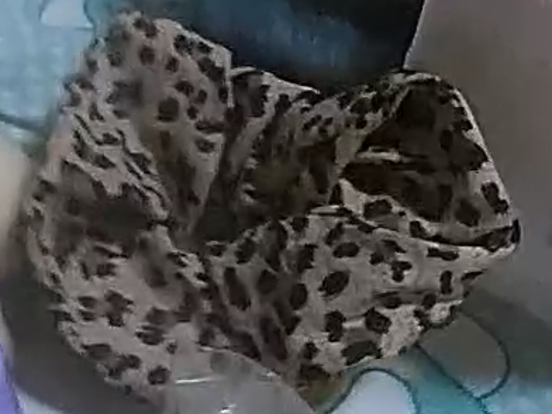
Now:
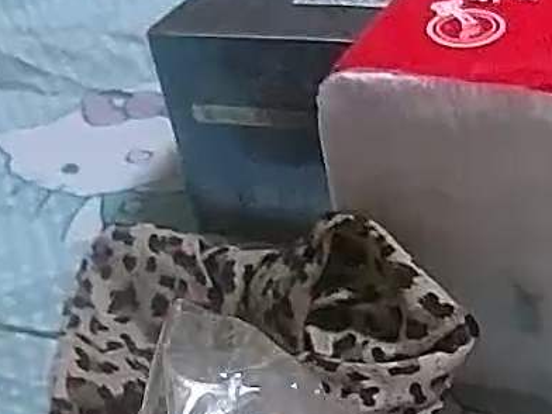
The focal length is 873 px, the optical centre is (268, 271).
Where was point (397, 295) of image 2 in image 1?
[456, 174]
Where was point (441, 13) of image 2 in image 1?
out of view
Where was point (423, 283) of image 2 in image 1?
[488, 170]
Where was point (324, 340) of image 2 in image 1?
[356, 197]
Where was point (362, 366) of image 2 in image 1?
[399, 237]
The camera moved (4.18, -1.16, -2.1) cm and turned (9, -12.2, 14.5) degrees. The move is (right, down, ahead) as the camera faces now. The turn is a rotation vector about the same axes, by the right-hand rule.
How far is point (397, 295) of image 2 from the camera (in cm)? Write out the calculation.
Match in image 1: (456, 174)
Lens distortion: small
Corrected for the turn = (456, 174) rotated by (-9, 12.2, -14.5) degrees = (643, 238)
Disparity in x = 643 - 397 = 246 px
Pixels from centre = 643 - 268 = 375 px
Depth = (focal length * move right - pixels from centre * move ahead) / disparity = (873 * 4.18 - 375 * (-2.1)) / 246 = (3649.14 - (-787.5)) / 246 = 4436.64 / 246 = 18.0 cm
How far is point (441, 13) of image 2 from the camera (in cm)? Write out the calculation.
Match in image 1: out of view, so can't triangulate
Depth by eye ~ 17.2 cm
